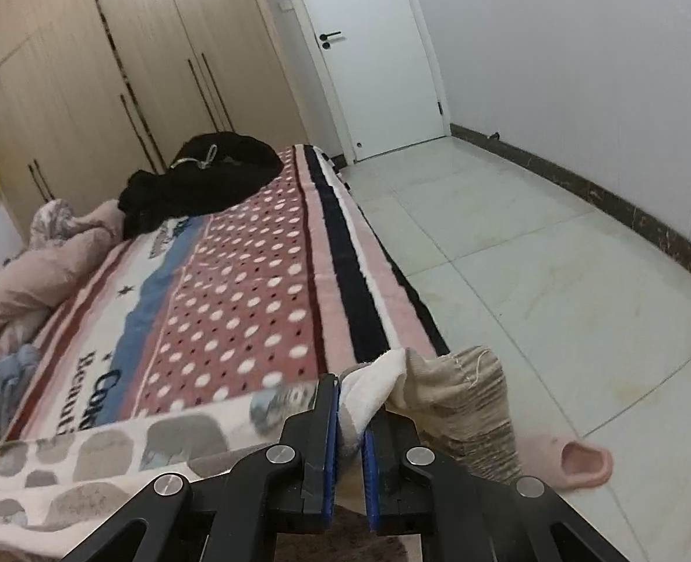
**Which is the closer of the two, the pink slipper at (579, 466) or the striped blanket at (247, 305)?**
striped blanket

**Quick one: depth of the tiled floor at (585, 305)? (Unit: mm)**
898

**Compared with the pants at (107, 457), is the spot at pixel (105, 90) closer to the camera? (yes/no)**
No.

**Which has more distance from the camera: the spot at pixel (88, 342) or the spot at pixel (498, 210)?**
spot at pixel (498, 210)

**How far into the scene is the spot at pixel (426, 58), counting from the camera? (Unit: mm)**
2214

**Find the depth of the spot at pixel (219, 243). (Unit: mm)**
687

